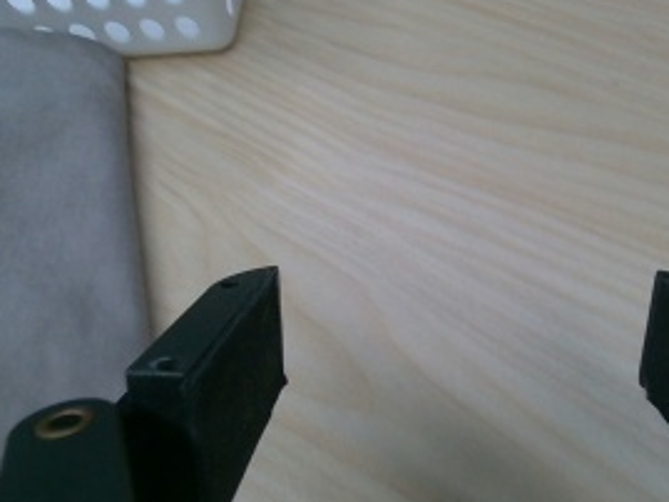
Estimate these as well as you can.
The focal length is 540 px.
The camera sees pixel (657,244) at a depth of 0.153 metres.
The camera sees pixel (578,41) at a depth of 0.208 metres.
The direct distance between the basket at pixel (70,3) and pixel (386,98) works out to 0.121 metres.
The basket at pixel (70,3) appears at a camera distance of 0.215 metres.
